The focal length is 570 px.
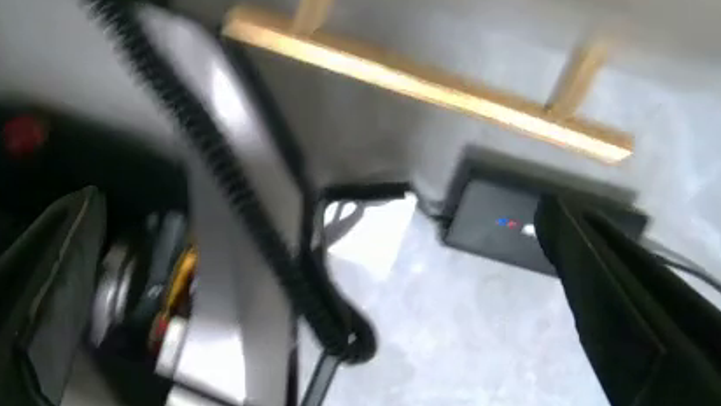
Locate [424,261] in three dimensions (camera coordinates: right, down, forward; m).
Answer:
(0.084, 0.081, 0.800)

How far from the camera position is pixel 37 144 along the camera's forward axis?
457 mm

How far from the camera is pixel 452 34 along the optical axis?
0.701 metres

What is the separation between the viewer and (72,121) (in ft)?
1.496

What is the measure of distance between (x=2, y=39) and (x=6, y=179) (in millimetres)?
120

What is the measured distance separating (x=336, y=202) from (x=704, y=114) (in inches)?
17.69

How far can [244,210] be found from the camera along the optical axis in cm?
43.0

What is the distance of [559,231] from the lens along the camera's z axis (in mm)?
128

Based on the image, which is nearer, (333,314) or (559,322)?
(333,314)

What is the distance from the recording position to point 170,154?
0.469 m

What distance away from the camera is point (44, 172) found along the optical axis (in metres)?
0.468

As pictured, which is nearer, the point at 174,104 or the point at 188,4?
the point at 174,104

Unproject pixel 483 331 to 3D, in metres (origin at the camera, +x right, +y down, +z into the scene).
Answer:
(0.173, 0.185, 0.845)

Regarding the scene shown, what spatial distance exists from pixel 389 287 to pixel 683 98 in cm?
42.4

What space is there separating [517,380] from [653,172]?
0.347m

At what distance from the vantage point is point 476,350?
2.818 feet

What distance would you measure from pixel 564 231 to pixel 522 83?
2.049 feet

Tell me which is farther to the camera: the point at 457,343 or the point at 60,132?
the point at 457,343

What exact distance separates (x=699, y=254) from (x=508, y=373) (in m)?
0.297

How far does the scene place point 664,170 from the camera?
76.6 centimetres

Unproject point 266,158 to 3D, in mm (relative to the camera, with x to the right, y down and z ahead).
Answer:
(-72, -34, 434)
